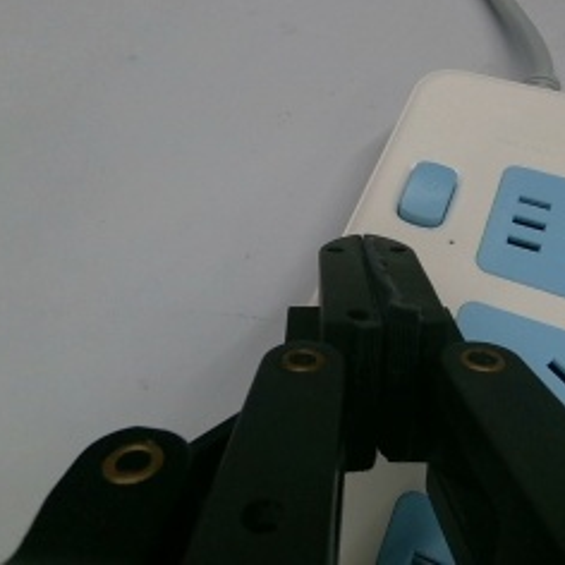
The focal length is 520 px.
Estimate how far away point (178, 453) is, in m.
0.061
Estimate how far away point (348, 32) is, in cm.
21.3
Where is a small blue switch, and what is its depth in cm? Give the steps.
Pixel: (427, 195)
Edges: (406, 186), (448, 202)
Apparent size = √((448 - 406)² + (202 - 186)²) = 45 px
True size ≈ 1.1 cm
Distance = focal length × true size / apparent size = 520 × 1.1 / 45 = 12.7 cm
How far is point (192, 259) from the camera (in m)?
0.159
